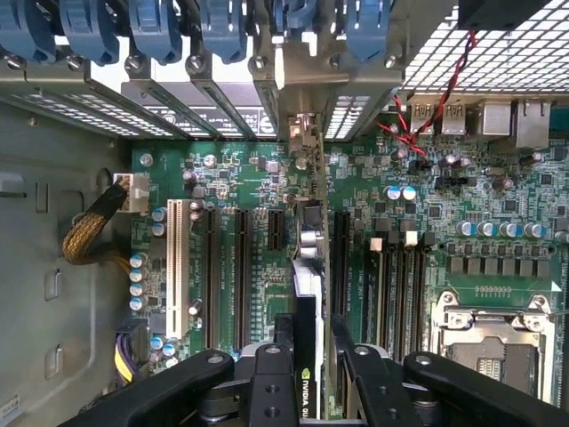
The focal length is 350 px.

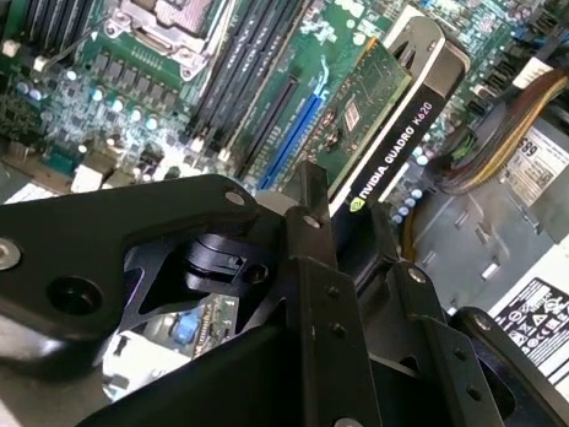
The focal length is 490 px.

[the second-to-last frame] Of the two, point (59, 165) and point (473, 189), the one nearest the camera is point (59, 165).
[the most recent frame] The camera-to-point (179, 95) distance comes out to 14.1 in.
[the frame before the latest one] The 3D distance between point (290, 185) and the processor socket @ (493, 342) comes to 6.2 in.
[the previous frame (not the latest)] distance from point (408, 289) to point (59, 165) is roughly 8.0 in
